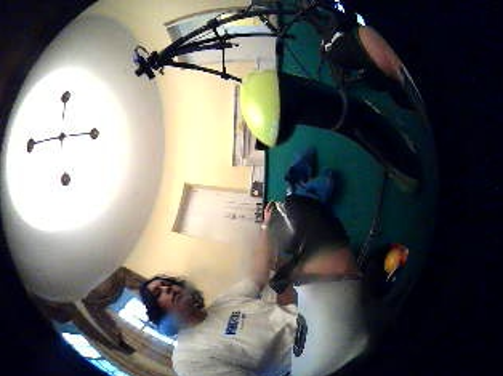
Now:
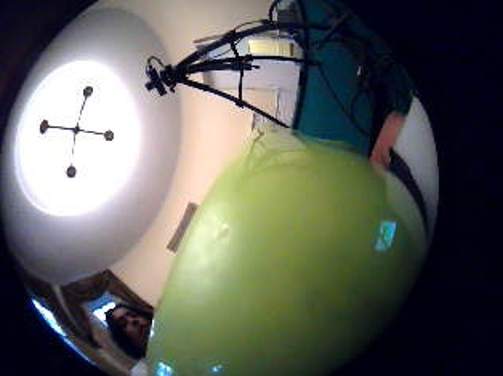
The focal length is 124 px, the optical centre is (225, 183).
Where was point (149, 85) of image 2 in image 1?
[139, 72]
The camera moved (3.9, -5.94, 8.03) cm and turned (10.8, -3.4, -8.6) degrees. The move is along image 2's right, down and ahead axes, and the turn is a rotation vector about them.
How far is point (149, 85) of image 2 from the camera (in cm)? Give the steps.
Same point in image 1: (139, 72)
Lens distortion: too large to triangulate
Depth by eye ~ 38.2 cm
